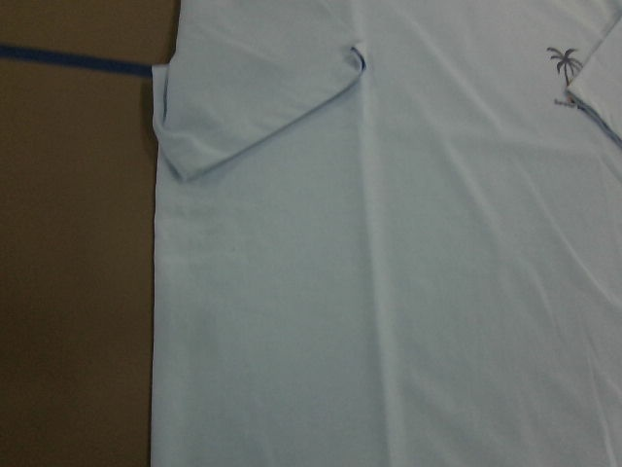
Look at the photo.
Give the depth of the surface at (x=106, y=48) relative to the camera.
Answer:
28.7 cm.
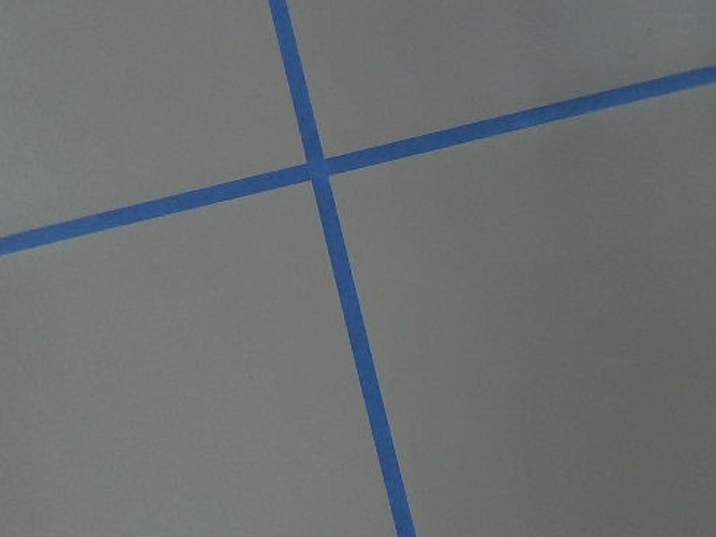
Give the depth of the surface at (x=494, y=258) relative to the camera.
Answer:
38.2 cm.
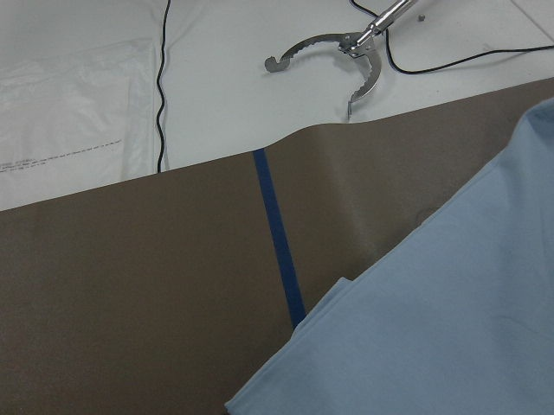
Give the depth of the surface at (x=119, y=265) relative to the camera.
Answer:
29.6 cm.
